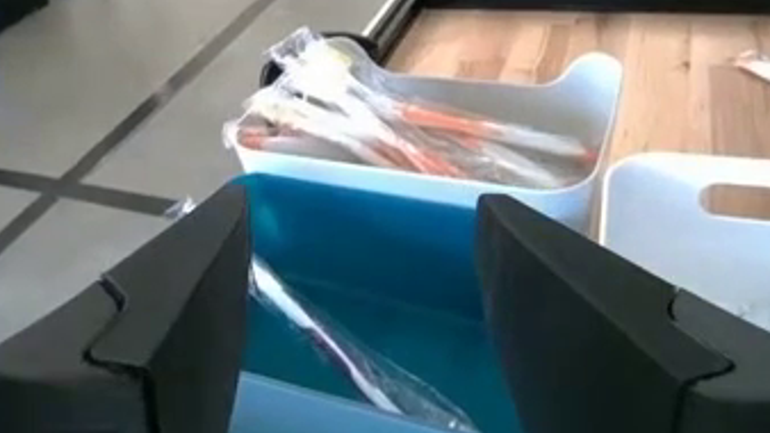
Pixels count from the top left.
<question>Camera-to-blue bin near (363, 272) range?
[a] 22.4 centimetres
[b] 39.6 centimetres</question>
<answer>[b]</answer>
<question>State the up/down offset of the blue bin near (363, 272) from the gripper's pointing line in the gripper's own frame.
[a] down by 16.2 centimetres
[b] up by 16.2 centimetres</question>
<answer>[a]</answer>
